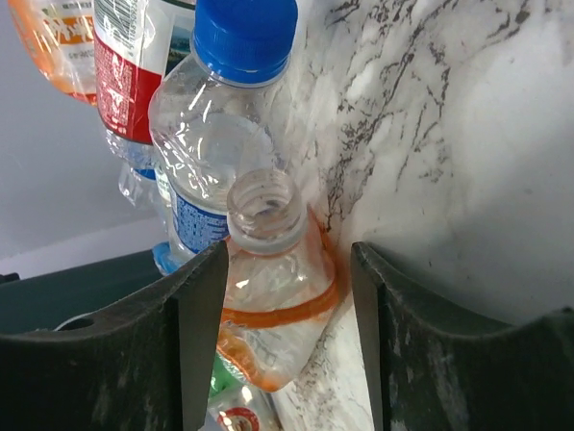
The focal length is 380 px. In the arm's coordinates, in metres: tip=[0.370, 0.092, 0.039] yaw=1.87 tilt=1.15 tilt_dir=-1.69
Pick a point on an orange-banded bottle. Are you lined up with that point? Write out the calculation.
Orange-banded bottle: pixel (276, 288)
Going straight down, the gripper lands at: (288, 252)
Error right in the image ≈ 0.005 m (measured in the arm's xy plane; from this camera angle, the point appears left of the landing spot)
Error up in the image ≈ -0.011 m
Image right, in the arm's axes = (cos(yaw), sin(yaw)) = (cos(1.87), sin(1.87)) = (-0.295, 0.956)
Image up, in the arm's axes = (-sin(yaw), cos(yaw)) = (-0.956, -0.295)
Move = error right × image right + error up × image up = 0.005 × (-0.295, 0.956) + (-0.011) × (-0.956, -0.295) = (0.009, 0.008) m
Target = tip + move = (0.370, 0.092) + (0.009, 0.008) = (0.379, 0.100) m
Length of the move = √(0.009² + 0.008²) = 0.012 m
Lined up (within 0.02 m)? 0.012 < 0.02, so yes
